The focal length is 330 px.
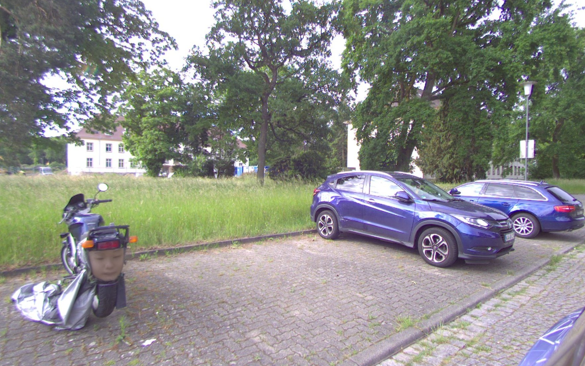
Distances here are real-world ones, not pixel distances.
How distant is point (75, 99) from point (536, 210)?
28.3 m

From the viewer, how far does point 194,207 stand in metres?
7.54

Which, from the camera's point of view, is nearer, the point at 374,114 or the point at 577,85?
the point at 374,114

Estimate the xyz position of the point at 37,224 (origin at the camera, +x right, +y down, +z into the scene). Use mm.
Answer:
(-4387, 685, 5575)

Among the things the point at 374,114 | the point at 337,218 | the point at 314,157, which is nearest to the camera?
the point at 337,218

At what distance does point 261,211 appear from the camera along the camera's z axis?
8.25 meters

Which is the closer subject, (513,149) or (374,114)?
(374,114)

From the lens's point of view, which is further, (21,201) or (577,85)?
(577,85)

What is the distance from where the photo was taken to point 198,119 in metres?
23.9

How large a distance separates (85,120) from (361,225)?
26.1 metres

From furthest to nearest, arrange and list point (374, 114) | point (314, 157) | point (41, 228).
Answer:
point (314, 157)
point (374, 114)
point (41, 228)

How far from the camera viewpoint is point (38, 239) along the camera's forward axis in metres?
5.24

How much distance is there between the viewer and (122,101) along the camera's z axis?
4712 centimetres

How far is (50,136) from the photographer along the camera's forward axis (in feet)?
79.2

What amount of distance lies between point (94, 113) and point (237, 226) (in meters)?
22.5

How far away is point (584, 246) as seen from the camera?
775 cm

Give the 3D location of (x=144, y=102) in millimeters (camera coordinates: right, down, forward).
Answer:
(-22217, -11556, 48603)

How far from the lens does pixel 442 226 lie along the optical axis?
569cm

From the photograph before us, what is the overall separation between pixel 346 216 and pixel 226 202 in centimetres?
325

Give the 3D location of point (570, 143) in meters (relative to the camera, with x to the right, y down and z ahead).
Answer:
(38.80, -5.29, 46.39)

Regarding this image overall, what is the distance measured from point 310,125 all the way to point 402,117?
7.80m

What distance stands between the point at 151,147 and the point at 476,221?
45803 mm

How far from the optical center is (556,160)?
49.7 m
